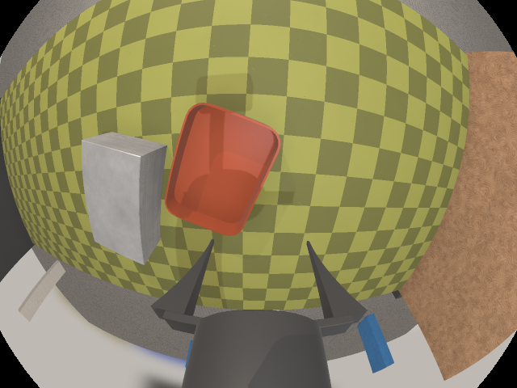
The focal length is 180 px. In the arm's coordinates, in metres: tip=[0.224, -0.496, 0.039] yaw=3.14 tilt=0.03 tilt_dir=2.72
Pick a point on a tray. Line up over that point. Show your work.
Tray: pixel (219, 168)
Where the gripper would land: (258, 193)
Gap right in the image ≈ -0.056 m
Gap up in the image ≈ 0.040 m
Image right, in the arm's axes = (cos(yaw), sin(yaw)) = (cos(3.14), sin(3.14)) = (-1.000, 0.002)
Image up, in the arm's axes = (-sin(yaw), cos(yaw)) = (-0.002, -1.000)
Move = gap right · image right + gap up · image up = -0.056 · (-1.000, 0.002) + 0.040 · (-0.002, -1.000) = (0.056, -0.040) m
Target = tip + move = (0.224, -0.496) + (0.056, -0.040) = (0.280, -0.536) m
Distance to move = √(0.056² + (-0.040)²) = 0.069 m
Already lined up (within 0.02 m)? 0.069 ≥ 0.02, so no
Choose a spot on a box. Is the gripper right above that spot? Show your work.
Box: pixel (123, 192)
Where the gripper would land: (258, 193)
Gap right in the image ≈ -0.175 m
Gap up in the image ≈ 0.033 m
Image right, in the arm's axes = (cos(yaw), sin(yaw)) = (cos(3.14), sin(3.14)) = (-1.000, 0.002)
Image up, in the arm's axes = (-sin(yaw), cos(yaw)) = (-0.002, -1.000)
Move = gap right · image right + gap up · image up = -0.175 · (-1.000, 0.002) + 0.033 · (-0.002, -1.000) = (0.175, -0.033) m
Target = tip + move = (0.224, -0.496) + (0.175, -0.033) = (0.399, -0.529) m
Distance to move = √(0.175² + (-0.033)²) = 0.178 m
Lined up (within 0.02 m)? 0.178 ≥ 0.02, so no
